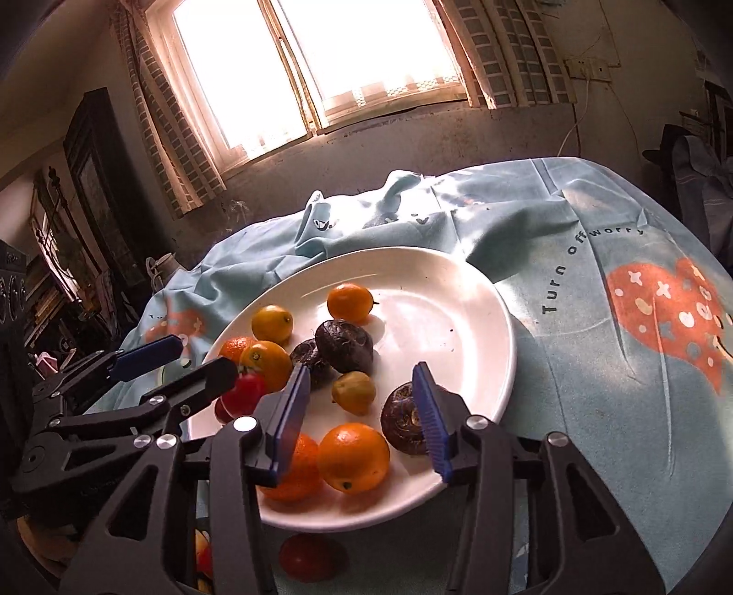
Now find how far the point at (339, 348) is from the point at (194, 341). I need it in cm. Number only.
21.7
From this vantage point, how far off is the point at (294, 297) in cm? Number only.
29.2
Tell me if the point at (339, 348) is farther away than the point at (284, 326).
no
Distance from the point at (294, 297) to the point at (284, 326) in cm? Number only.
5.3
Find the distance between the point at (397, 319) and the camera. I need it in cm. Number only.
23.4
Which one is closer to the lens, the point at (417, 270) or the point at (252, 120), in this image?
point at (417, 270)
